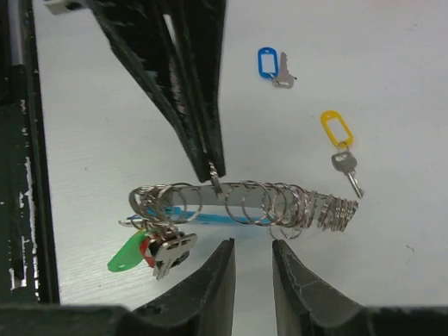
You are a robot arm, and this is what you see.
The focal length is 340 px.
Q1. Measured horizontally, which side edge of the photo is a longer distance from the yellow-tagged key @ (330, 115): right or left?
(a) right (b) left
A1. b

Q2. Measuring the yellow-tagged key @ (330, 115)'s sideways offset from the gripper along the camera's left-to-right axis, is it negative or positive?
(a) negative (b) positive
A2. b

